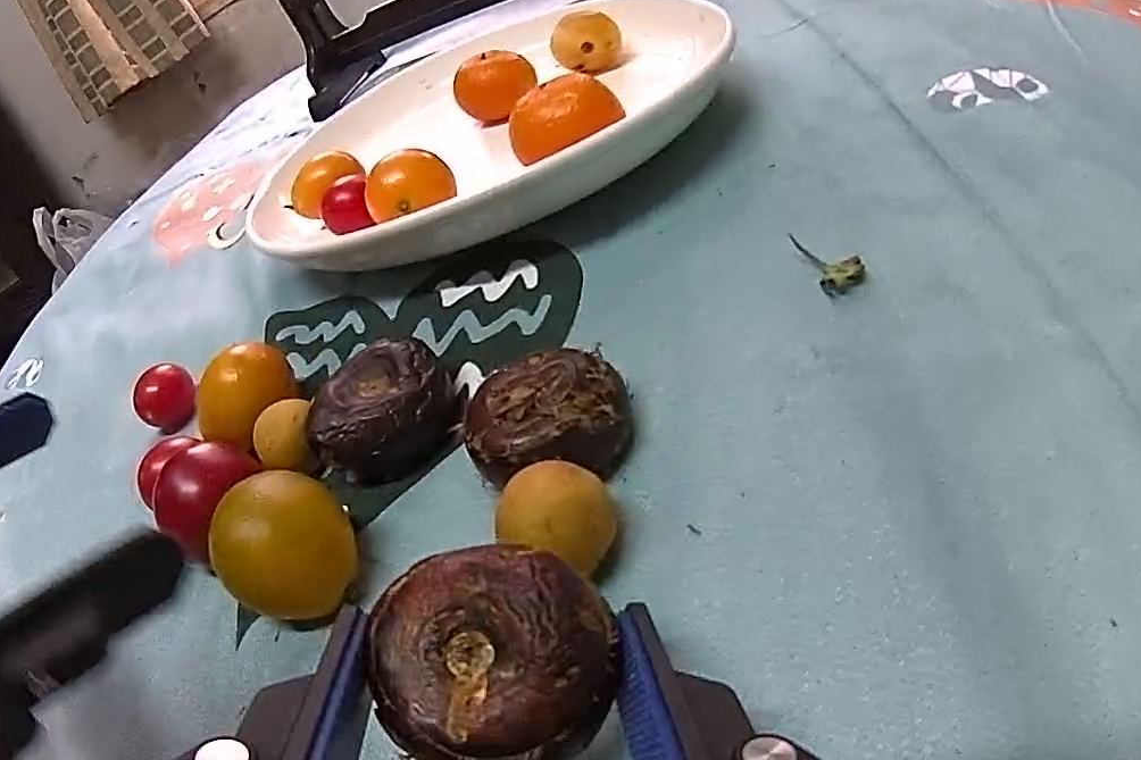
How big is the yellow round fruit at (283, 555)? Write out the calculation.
Actual size ≈ 3.8 cm
Opposite edges: (283, 470), (283, 619)
Apparent size = 619 − 470 = 149 px
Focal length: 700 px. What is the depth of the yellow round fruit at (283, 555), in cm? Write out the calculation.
Depth = focal length × actual size / apparent size = 700 × 3.8 / 149 = 17.9 cm
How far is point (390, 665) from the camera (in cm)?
10.6
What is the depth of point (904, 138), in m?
0.201
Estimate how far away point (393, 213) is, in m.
0.260
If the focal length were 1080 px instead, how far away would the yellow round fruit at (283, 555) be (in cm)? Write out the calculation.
Depth = focal length × actual size / apparent size = 1080 × 3.8 / 149 = 27.5 cm
